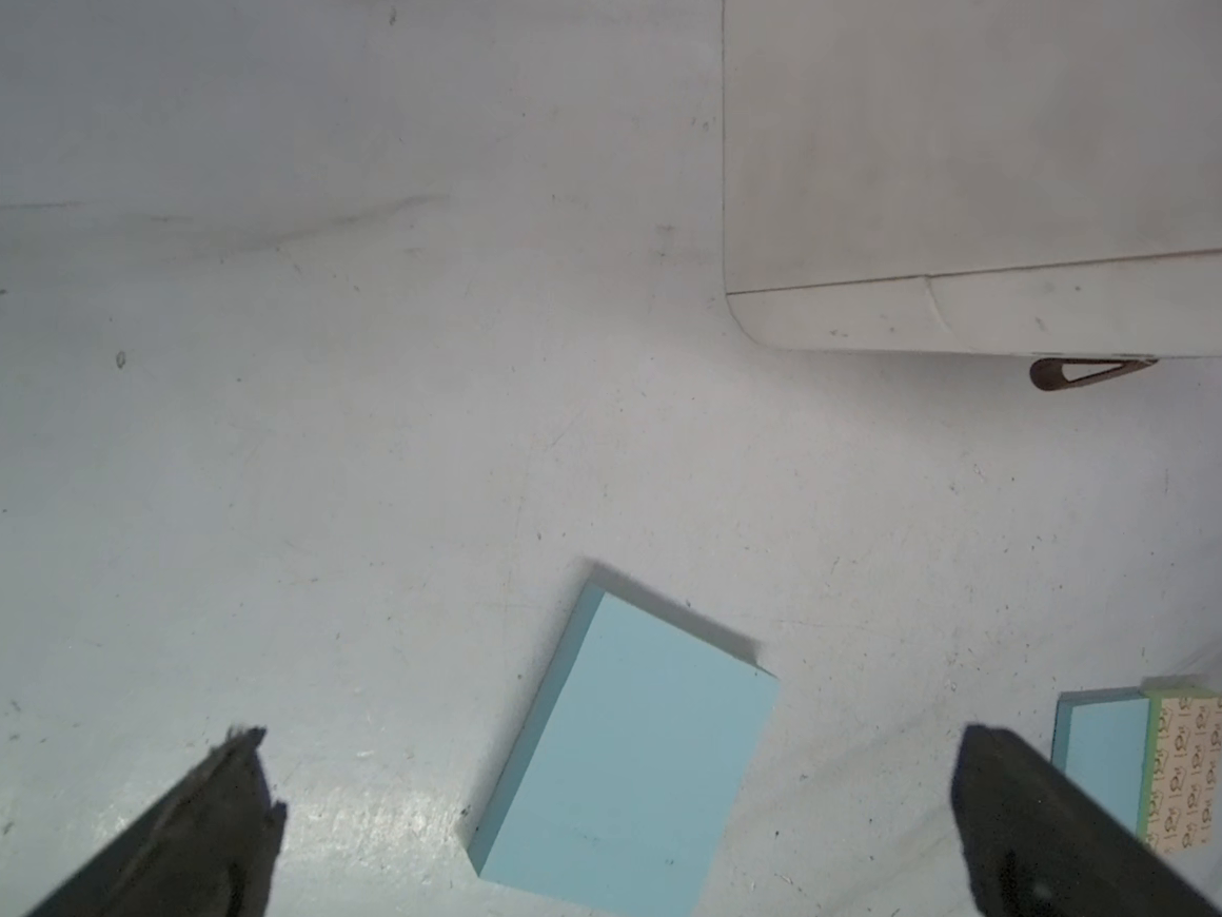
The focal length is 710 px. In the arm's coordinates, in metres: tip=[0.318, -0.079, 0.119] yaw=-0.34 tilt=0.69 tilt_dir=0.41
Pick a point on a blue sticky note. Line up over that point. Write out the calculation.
Blue sticky note: pixel (602, 824)
Spot straight below the gripper: (389, 561)
Gap right in the picture ≈ 0.059 m
Gap up in the picture ≈ -0.080 m
Picture right, in the arm's axes = (cos(yaw), sin(yaw)) = (cos(-0.34), sin(-0.34)) = (0.943, -0.333)
Picture up, in the arm's axes = (-sin(yaw), cos(yaw)) = (0.333, 0.943)
Move = gap right · picture right + gap up · picture up = 0.059 · (0.943, -0.333) + (-0.080) · (0.333, 0.943) = (0.029, -0.095) m
Target = tip + move = (0.318, -0.079) + (0.029, -0.095) = (0.347, -0.174) m
Distance to move = √(0.029² + (-0.095)²) = 0.099 m
Lined up to begin with (within 0.02 m)? 0.099 ≥ 0.02, so no
